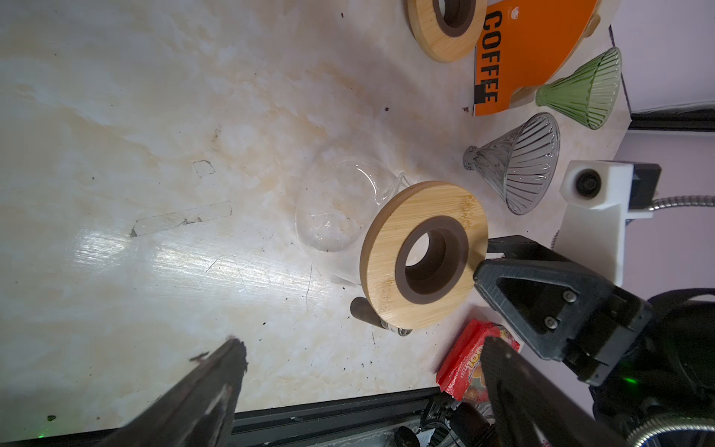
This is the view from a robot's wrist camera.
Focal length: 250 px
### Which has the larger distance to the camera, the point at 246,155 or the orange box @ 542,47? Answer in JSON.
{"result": "orange box @ 542,47"}

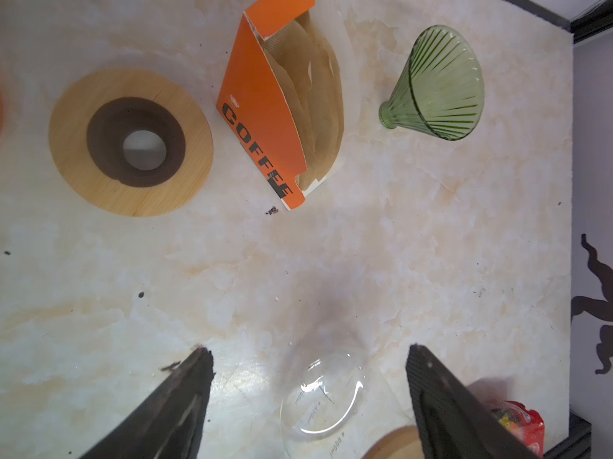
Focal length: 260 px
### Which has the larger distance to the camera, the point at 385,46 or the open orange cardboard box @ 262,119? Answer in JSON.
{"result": "point at 385,46"}

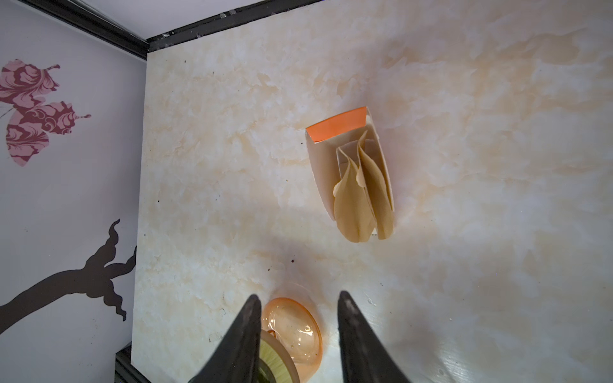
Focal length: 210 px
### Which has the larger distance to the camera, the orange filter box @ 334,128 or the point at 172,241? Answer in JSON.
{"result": "point at 172,241"}

